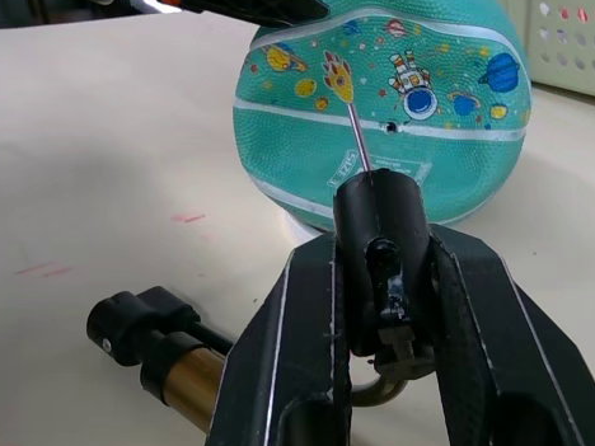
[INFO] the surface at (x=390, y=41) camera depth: 10.2 in
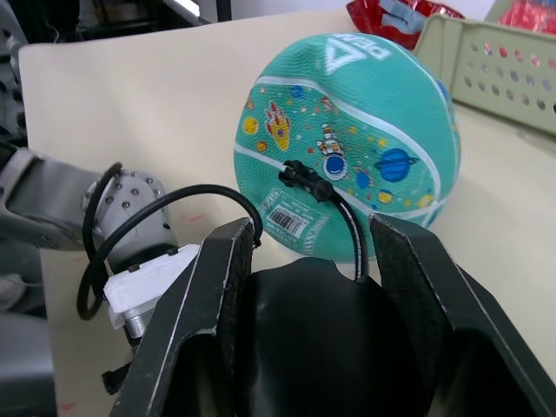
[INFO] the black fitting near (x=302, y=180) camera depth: 9.5 in
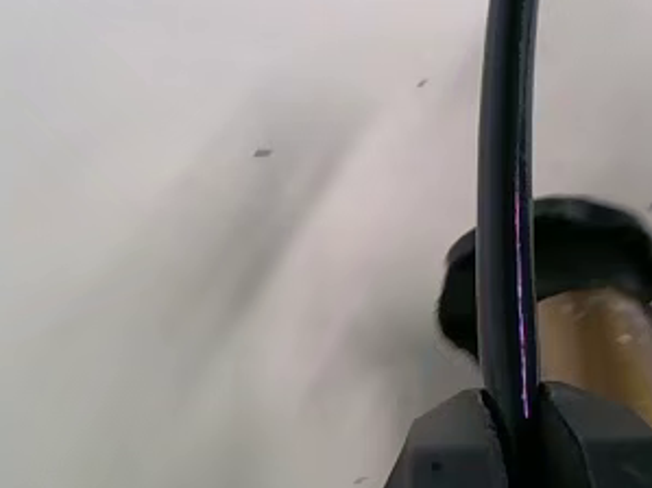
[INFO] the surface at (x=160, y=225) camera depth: 8.0 in
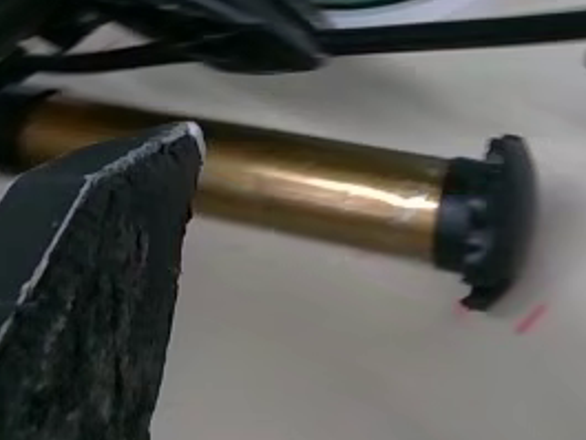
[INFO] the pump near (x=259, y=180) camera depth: 9.9 in
